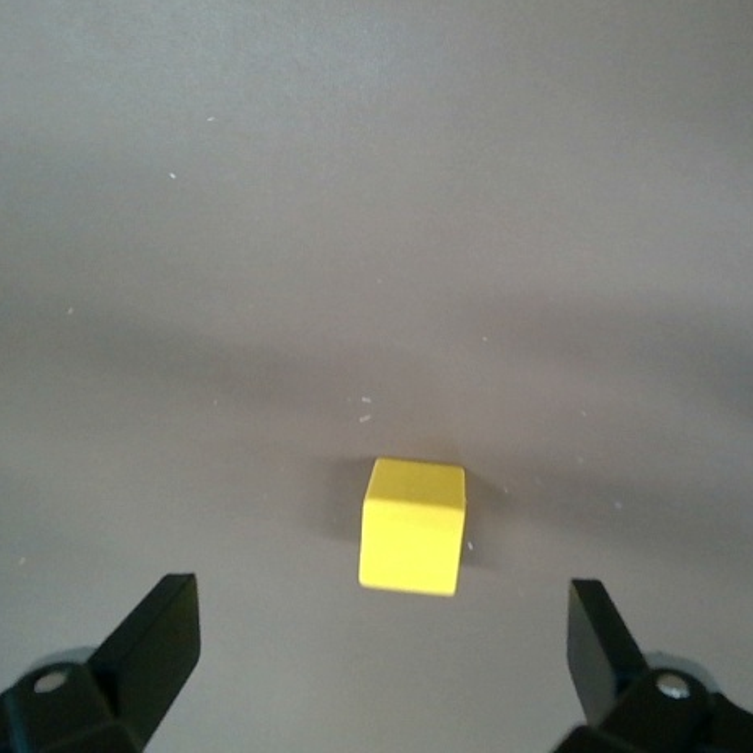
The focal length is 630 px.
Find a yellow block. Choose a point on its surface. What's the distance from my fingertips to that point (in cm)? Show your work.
Where the fingertips would meet: pixel (389, 594), depth ≈ 16.4 cm
Yellow block: pixel (414, 509), depth ≈ 30.7 cm
Ahead = object depth − fingertip depth = 30.7 − 16.4 = 14.3 cm
Right of the fingertips ≈ 0.3 cm
Down from the fingertips ≈ 1.1 cm
Total distance = √(ahead² + right² + down²) = √(14.3² + 0.3² + 1.1²) = 14.3 cm
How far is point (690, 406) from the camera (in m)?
0.331
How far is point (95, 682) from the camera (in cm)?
11.0
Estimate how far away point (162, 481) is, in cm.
36.6
